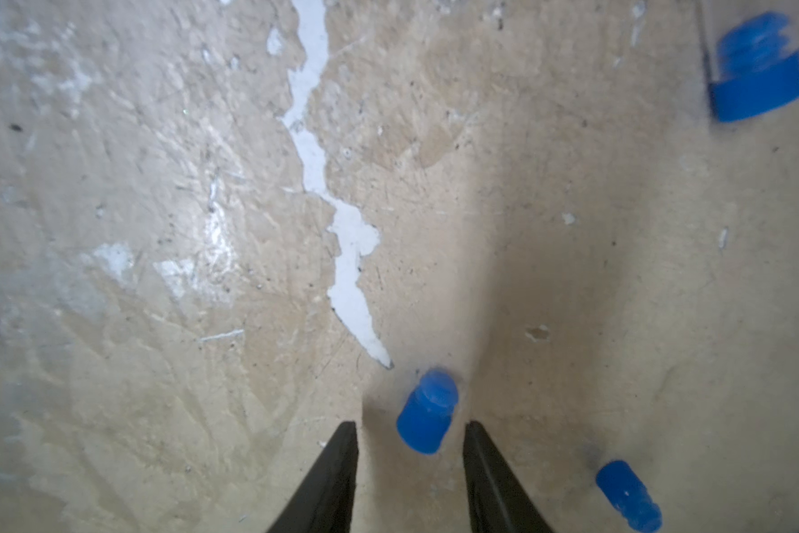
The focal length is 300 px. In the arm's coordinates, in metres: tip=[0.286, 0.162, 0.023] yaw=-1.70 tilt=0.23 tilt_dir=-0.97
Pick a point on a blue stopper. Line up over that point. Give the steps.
Blue stopper: at (424, 420)
Where the gripper would land: (409, 435)
Offset right in the picture: about 0.004 m
Offset up in the picture: about 0.005 m
Picture right, in the arm's axes = (cos(yaw), sin(yaw)) = (cos(-1.70), sin(-1.70)) = (-0.129, -0.992)
Picture up, in the arm's axes = (-sin(yaw), cos(yaw)) = (0.992, -0.129)
Move = offset right * picture right + offset up * picture up = 0.004 * (-0.129, -0.992) + 0.005 * (0.992, -0.129) = (0.004, -0.005) m
Target = tip + move = (0.286, 0.162) + (0.004, -0.005) = (0.290, 0.157) m
Distance to move = sqrt(0.004^2 + (-0.005)^2) = 0.006 m
Lined up to begin with (within 0.02 m)? 0.006 < 0.02, so yes
